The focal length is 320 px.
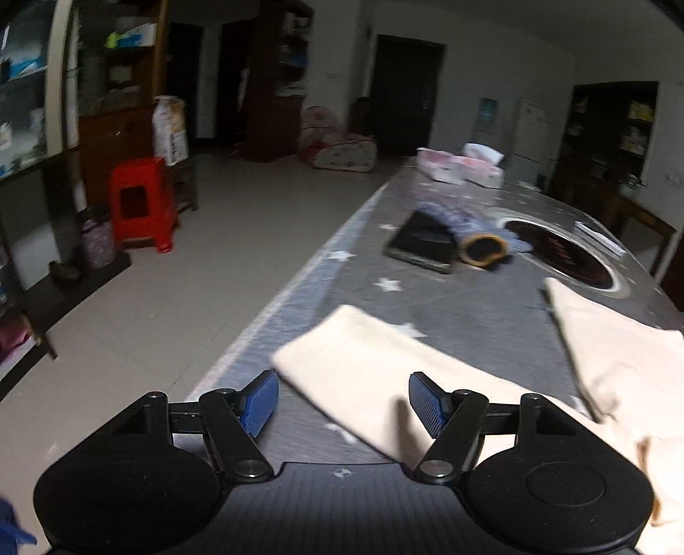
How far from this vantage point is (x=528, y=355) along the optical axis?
0.754 feet

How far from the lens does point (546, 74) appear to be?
305.6cm

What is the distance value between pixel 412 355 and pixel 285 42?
405.4 centimetres

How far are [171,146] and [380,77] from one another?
3.708m

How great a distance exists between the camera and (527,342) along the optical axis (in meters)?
0.243

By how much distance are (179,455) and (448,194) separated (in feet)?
2.160

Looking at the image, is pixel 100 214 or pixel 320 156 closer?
pixel 100 214

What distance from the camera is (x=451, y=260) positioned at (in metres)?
0.326

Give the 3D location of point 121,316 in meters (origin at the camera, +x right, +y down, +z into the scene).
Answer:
(-0.955, 0.071, 1.119)

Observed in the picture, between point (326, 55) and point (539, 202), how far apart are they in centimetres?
388.9

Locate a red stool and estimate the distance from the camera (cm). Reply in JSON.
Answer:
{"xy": [143, 201], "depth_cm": 142.3}

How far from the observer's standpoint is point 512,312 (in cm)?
27.8

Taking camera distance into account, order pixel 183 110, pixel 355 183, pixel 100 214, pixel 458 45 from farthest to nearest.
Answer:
1. pixel 458 45
2. pixel 355 183
3. pixel 183 110
4. pixel 100 214

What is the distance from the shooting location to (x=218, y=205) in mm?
2190

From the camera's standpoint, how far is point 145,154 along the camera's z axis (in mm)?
1553

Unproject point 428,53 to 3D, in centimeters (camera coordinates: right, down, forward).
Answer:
(124.8, -366.2, 352.7)

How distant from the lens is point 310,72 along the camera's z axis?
3382 mm

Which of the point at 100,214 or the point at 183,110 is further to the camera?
the point at 183,110
